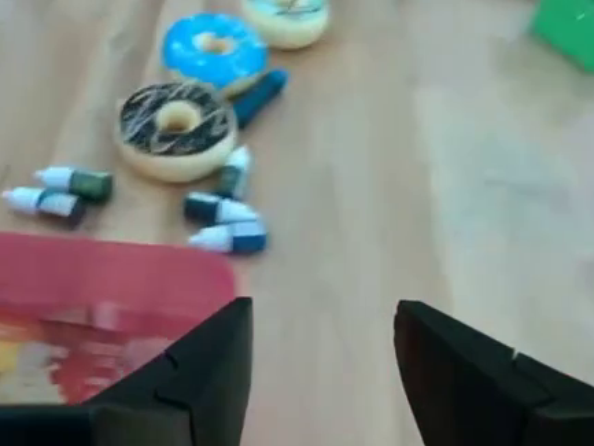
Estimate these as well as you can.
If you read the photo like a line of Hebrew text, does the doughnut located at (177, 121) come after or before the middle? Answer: after
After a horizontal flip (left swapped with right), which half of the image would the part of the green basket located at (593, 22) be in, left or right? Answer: left
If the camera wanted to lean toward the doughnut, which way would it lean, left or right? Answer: left
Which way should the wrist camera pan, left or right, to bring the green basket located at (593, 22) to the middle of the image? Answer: right
